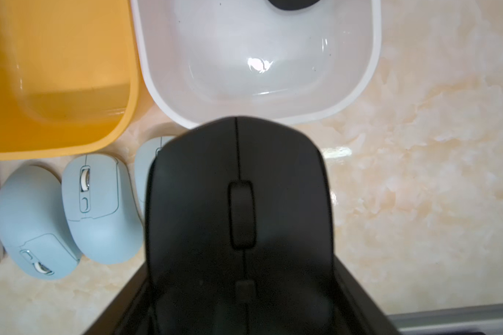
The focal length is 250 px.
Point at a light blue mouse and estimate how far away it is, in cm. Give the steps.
Position in the image: (30, 223)
Edges: (16, 170), (50, 279)
Size in the image = √((50 - 16)² + (279 - 170)²) = 114 px
True size ≈ 10.7 cm
Distance = focal length · true size / size in the image = 250 · 10.7 / 114 = 23.5 cm
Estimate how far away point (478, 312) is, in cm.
26.3
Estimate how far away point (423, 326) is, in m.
0.27
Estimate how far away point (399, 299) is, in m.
0.26
